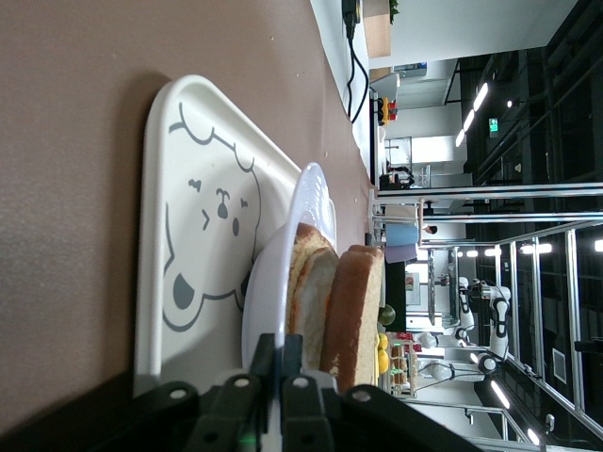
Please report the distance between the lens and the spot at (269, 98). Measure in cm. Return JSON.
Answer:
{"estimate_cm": 28.8}
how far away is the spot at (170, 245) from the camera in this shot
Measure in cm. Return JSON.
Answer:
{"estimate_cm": 15.4}
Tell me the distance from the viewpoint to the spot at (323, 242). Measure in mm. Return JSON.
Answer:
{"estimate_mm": 251}
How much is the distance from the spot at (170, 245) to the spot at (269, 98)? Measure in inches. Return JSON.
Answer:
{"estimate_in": 6.9}
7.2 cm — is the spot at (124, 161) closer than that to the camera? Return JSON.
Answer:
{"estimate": false}
